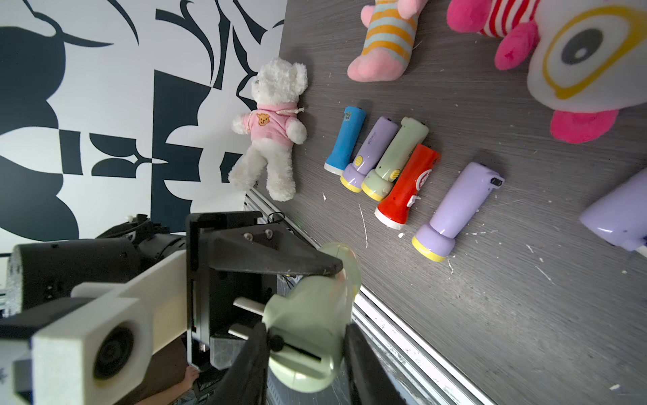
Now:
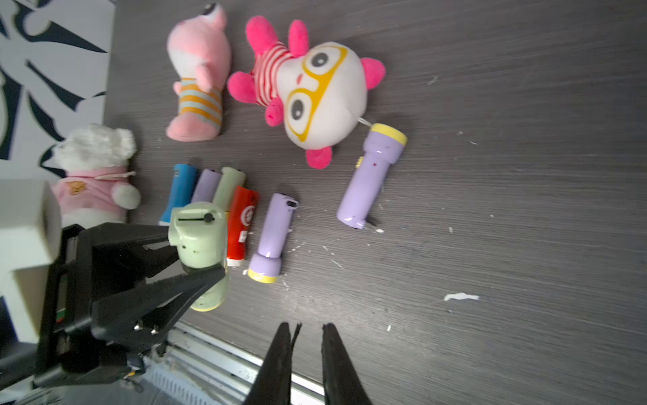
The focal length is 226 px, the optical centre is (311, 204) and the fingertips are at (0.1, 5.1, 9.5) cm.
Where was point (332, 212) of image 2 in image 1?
[564, 207]
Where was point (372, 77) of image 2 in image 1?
out of view
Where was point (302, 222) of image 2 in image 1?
[499, 205]
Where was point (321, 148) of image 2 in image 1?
[598, 112]
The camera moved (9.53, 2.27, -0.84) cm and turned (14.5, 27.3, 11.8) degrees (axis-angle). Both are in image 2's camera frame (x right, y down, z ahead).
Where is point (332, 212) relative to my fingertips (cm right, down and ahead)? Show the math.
In image 1: (564, 207)
Lens distortion: small
Without the rotation = (564, 207) rotated by (-14.5, -27.3, -11.8) degrees = (401, 228)
Disparity in x = 401 - 332 = 69 px
Pixels from centre = 401 - 311 = 90 px
Depth = (focal length * move right - pixels from centre * move ahead) / disparity = (226 * 9.53 - 90 * (-0.84)) / 69 = (2153.78 - (-75.6)) / 69 = 2229.38 / 69 = 32.3 cm
Right of the camera = (x - centre x) * depth / focal length = (332 - 311) * 32.3 / 226 = 3.0 cm
Down from the camera = (y - centre y) * depth / focal length = (212 - 204) * 32.3 / 226 = 1.1 cm
Offset = (right, down, depth) - fingertips = (3.0, 1.1, 32.3) - (0.1, 5.1, 9.5) = (2.9, -4.0, 22.8) cm
Between the fingers? no
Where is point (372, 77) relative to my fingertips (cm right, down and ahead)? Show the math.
In image 1: out of view, so can't triangulate
Depth by eye ~ 26.9 cm
Right of the camera ~ 7.3 cm
Down from the camera ~ -14.0 cm
Offset = (right, down, depth) - fingertips = (7.3, -14.0, 26.9) - (0.1, 5.1, 9.5) = (7.2, -19.1, 17.4) cm
Between the fingers? no
